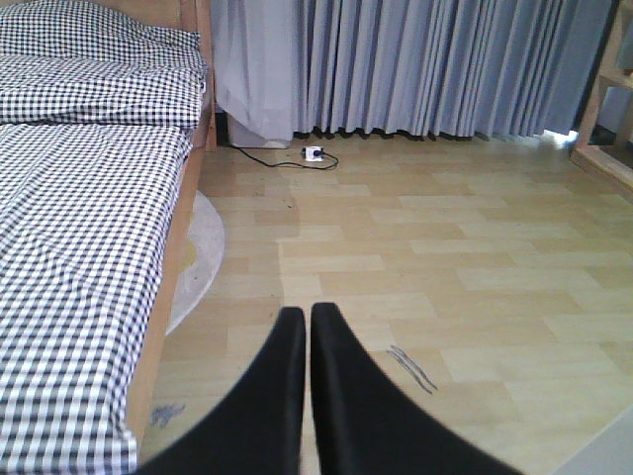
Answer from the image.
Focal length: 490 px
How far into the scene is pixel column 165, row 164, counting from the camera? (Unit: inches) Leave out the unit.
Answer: 49.9
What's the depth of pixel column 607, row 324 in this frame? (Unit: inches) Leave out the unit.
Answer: 61.5
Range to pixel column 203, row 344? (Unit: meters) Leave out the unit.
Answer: 1.381
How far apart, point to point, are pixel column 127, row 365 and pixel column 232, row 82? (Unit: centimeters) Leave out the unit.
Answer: 194.6
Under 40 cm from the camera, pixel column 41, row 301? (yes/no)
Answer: No.
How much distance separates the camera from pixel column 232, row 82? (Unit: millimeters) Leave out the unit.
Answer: 2459
